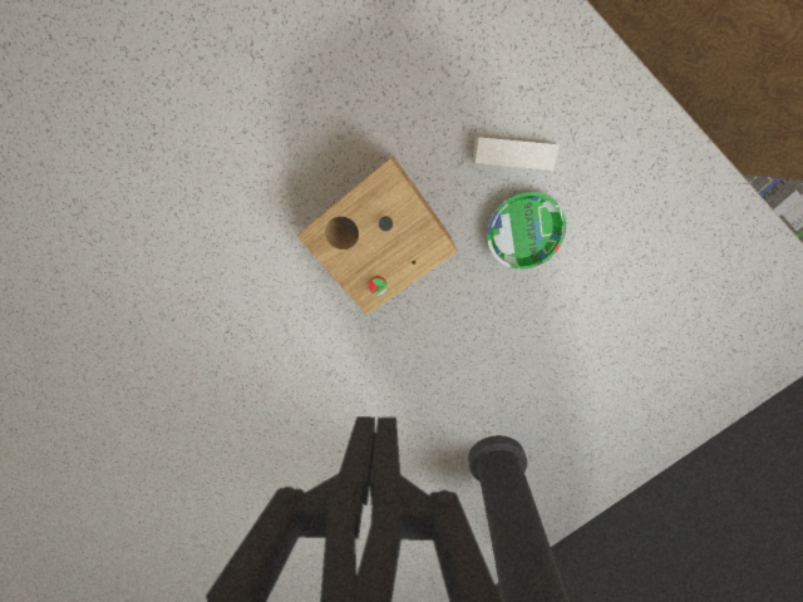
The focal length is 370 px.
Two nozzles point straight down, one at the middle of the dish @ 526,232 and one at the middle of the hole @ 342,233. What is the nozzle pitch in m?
0.205
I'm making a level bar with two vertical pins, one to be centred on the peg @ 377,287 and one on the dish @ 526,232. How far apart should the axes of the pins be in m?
0.175
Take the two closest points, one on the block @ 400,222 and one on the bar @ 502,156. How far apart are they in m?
0.066
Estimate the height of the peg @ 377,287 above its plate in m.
0.008
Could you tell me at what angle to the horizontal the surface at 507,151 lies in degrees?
0
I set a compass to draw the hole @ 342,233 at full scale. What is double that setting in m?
0.034
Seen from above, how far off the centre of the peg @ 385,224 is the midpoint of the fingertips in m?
0.025
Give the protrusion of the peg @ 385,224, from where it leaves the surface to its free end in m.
0.007
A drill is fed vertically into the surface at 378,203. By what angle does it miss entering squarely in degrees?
0
